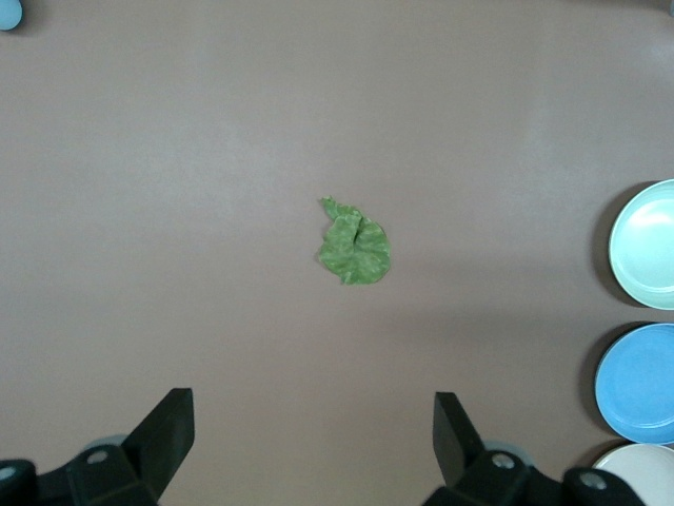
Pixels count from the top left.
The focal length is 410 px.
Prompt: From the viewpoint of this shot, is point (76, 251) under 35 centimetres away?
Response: Nope.

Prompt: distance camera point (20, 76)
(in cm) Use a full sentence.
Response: Measured from the camera, point (20, 76) is 61.1 centimetres away.

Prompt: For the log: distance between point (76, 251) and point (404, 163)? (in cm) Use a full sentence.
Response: Point (76, 251) and point (404, 163) sit about 53.1 centimetres from each other.

